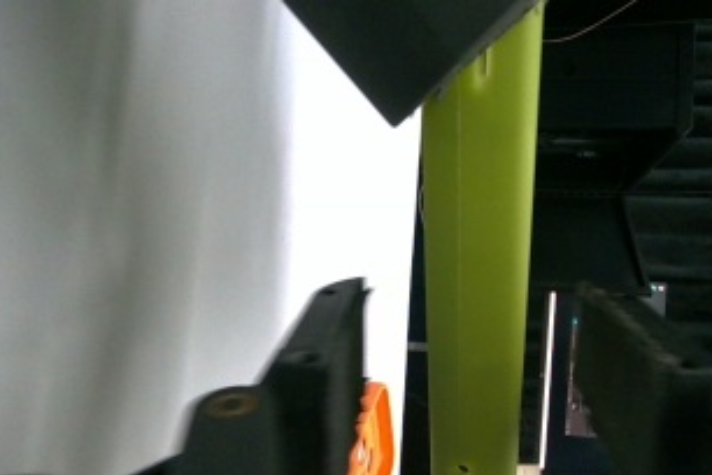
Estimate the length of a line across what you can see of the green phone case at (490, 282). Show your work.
True size: about 1.7 cm
Edges: (426, 279), (526, 284)
Size in pixels = sqrt((526 - 426)^2 + (284 - 279)^2) = 100 px
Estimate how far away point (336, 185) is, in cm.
25.1
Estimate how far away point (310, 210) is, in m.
0.221
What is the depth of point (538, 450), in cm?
149.0
